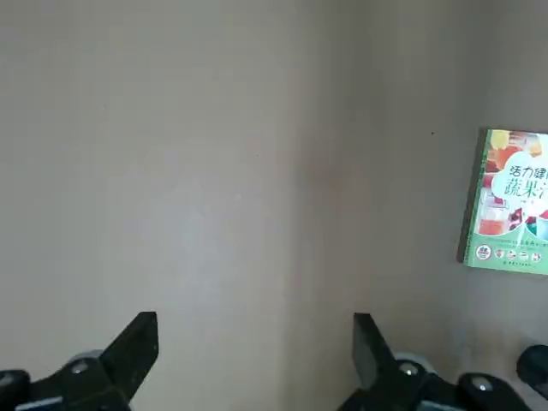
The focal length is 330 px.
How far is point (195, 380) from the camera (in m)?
0.612
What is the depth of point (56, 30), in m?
0.519
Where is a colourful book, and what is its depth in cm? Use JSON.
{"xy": [505, 227], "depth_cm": 57.7}
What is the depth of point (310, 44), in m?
0.533
